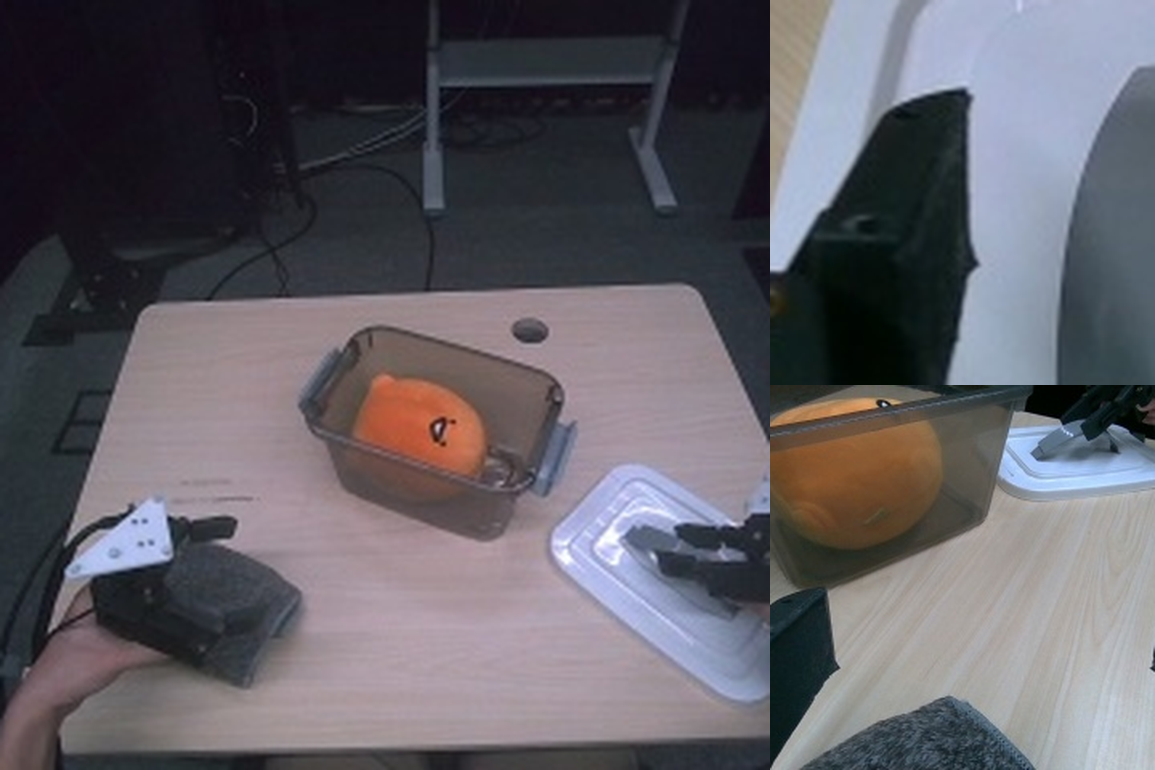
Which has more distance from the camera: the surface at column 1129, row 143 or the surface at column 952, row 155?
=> The surface at column 1129, row 143, I'd say.
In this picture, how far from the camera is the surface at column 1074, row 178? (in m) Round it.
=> Its depth is about 0.16 m.
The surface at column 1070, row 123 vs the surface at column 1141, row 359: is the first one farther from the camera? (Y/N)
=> Y.
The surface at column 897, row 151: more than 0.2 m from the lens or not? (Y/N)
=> N.
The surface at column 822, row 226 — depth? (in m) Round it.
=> The depth is 0.08 m.
